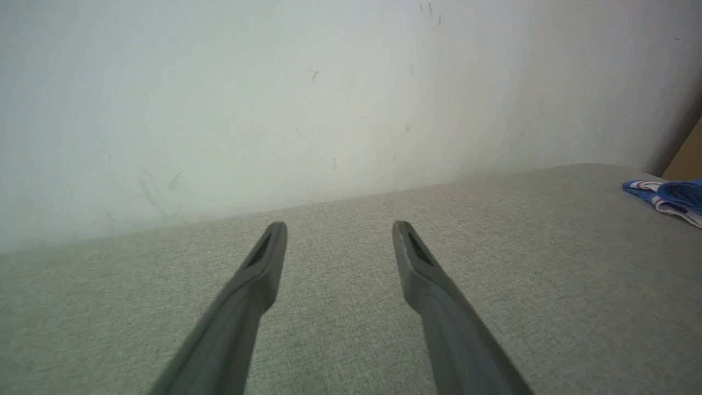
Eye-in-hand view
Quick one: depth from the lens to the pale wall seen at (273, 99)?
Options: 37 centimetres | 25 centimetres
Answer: 37 centimetres
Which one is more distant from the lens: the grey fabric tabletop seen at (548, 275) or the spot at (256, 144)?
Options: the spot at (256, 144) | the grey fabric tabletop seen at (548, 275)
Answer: the spot at (256, 144)
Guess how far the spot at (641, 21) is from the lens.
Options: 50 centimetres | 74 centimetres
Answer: 50 centimetres
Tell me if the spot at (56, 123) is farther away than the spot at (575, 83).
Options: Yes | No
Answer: No
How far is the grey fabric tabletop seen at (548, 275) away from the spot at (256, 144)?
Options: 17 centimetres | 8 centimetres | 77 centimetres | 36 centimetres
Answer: 36 centimetres
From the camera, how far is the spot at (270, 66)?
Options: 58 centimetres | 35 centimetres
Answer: 35 centimetres
